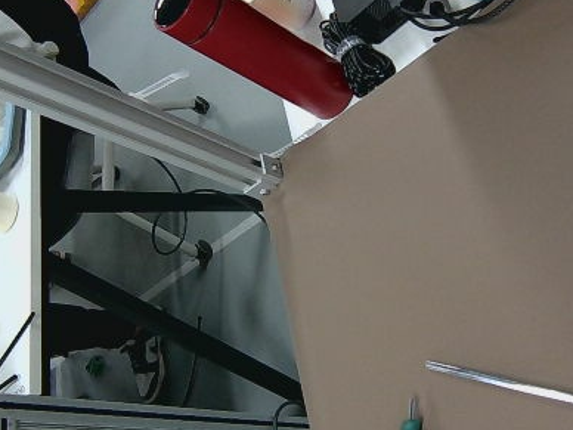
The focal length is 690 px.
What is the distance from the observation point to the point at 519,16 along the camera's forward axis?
0.538 m

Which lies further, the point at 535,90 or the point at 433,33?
the point at 433,33

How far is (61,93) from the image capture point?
517 mm

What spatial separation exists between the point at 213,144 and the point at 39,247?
0.696 m

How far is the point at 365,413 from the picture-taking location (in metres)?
0.542

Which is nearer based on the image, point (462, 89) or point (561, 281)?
point (561, 281)

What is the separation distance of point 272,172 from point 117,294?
76.1 centimetres

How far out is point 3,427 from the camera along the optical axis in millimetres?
1017

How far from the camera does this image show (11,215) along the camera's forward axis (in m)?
1.248

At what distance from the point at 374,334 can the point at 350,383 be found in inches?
1.74

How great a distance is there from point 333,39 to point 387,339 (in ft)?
1.082

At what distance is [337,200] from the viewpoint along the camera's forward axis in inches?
24.60

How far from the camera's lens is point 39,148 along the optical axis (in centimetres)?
128.3

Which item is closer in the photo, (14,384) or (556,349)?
(556,349)

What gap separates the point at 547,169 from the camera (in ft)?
1.603

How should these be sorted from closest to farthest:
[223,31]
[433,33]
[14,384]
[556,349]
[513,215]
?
1. [556,349]
2. [513,215]
3. [223,31]
4. [433,33]
5. [14,384]

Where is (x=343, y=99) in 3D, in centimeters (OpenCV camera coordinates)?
(6.0, -12.1, 71.9)

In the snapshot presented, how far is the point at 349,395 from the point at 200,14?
0.345 m

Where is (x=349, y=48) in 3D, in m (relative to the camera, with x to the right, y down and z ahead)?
(0.064, -0.171, 0.697)

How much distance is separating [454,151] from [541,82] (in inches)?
3.32

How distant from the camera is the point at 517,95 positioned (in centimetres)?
52.1

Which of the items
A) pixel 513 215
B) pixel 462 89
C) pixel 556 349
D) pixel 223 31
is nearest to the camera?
pixel 556 349

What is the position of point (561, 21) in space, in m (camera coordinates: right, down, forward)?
(0.208, -0.146, 0.510)
